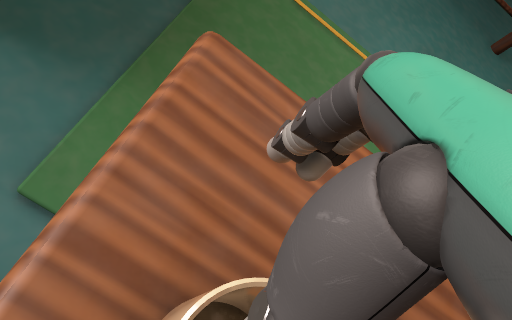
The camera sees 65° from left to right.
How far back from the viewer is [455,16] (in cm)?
212.5

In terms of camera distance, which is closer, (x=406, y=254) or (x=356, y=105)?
(x=406, y=254)

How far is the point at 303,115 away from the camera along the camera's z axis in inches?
8.03

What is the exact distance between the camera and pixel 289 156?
236mm

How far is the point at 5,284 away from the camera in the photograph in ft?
0.762

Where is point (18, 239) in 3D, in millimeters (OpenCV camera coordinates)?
(-415, 139, 705)

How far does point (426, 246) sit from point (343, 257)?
19mm

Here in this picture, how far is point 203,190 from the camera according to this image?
1.039ft

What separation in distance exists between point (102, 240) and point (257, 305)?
0.563ft

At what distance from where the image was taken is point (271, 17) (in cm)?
129.2

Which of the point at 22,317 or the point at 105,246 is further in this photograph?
the point at 105,246

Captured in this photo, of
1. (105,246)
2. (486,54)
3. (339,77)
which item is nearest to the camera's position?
(105,246)

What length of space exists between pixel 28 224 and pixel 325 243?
0.760 metres

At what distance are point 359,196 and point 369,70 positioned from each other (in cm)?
6.5

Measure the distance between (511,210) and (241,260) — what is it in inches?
9.94

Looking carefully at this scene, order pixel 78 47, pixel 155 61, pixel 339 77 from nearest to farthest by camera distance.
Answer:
pixel 78 47
pixel 155 61
pixel 339 77

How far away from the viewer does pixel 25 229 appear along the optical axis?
71.7 centimetres

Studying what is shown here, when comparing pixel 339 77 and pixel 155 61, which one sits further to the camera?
pixel 339 77

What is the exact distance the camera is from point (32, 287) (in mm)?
233

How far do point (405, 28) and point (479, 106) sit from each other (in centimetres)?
188.0

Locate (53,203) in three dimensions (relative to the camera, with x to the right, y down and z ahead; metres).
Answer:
(-0.370, 0.079, 0.737)

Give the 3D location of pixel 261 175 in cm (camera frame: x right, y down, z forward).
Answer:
(0.5, 1.4, 35.2)

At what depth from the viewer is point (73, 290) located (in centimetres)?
24.3
